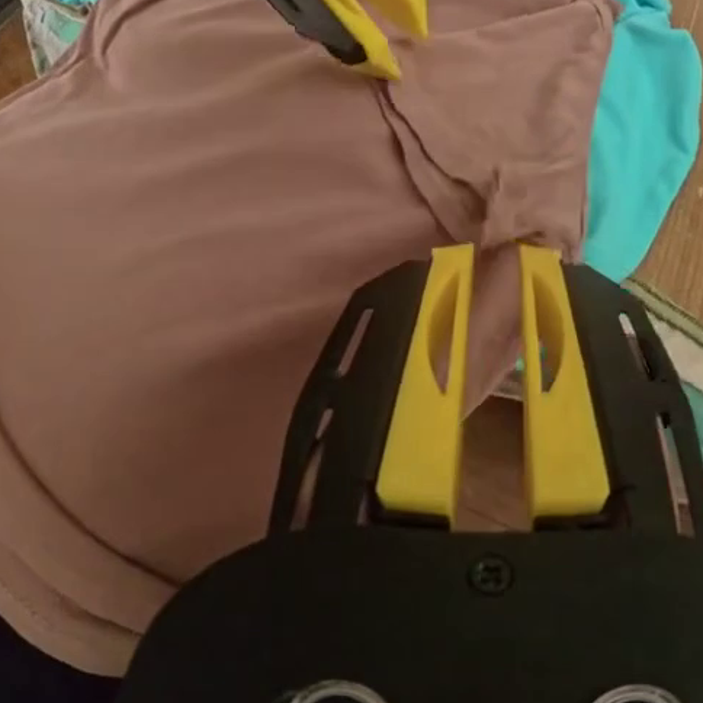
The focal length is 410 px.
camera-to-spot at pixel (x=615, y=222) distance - 19.1cm
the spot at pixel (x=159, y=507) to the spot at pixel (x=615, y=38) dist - 42.7cm
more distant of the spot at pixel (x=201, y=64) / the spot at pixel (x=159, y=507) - the spot at pixel (x=201, y=64)
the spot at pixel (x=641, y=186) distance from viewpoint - 20.0cm
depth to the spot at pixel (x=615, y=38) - 20.1cm
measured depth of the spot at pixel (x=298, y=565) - 5.8cm
